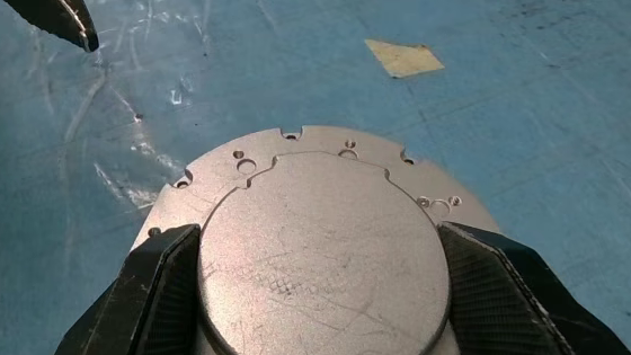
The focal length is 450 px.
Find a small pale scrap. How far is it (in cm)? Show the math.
Location: (402, 61)
Edge pixels: (377, 58), (443, 65)
Size in the image = √((443 - 377)² + (65 - 58)²) = 66 px
Actual size ≈ 2.9 cm
Distance from the camera = focal length · actual size / size in the image = 450 · 2.9 / 66 = 19.8 cm
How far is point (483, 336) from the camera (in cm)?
7.9
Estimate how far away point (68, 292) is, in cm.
13.9
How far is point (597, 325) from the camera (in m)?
0.063
